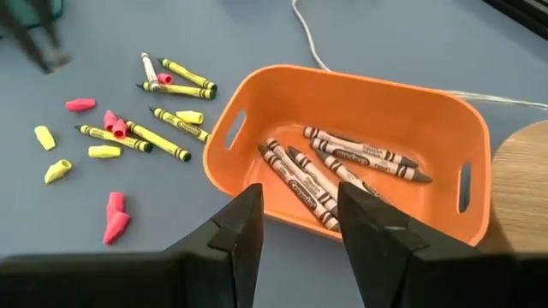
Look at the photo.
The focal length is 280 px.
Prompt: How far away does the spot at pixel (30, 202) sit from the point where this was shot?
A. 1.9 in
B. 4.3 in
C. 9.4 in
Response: C

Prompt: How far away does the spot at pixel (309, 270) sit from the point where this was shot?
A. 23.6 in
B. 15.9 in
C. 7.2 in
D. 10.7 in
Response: C

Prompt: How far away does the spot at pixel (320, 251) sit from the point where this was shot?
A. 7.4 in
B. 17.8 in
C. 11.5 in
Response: A

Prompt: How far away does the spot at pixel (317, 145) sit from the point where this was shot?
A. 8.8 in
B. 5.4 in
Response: A

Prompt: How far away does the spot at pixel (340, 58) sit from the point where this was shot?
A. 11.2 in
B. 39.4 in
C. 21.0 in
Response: A

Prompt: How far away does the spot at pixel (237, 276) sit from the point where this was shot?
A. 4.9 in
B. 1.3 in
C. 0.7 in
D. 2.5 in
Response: D

